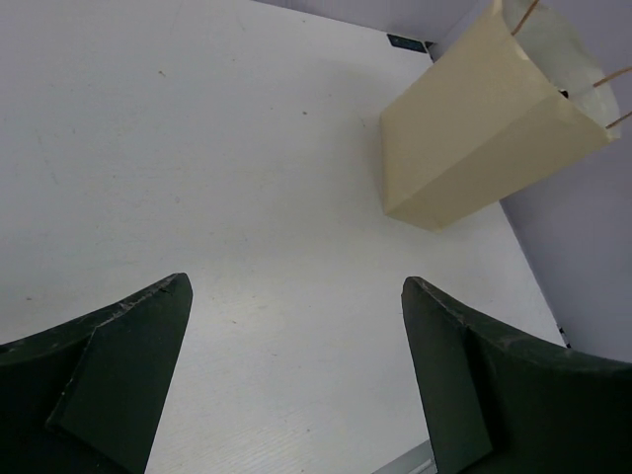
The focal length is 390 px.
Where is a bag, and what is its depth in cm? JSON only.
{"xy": [488, 123], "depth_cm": 44.0}
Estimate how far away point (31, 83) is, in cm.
40.6
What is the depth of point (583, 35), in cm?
65.4
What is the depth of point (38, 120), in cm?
39.5
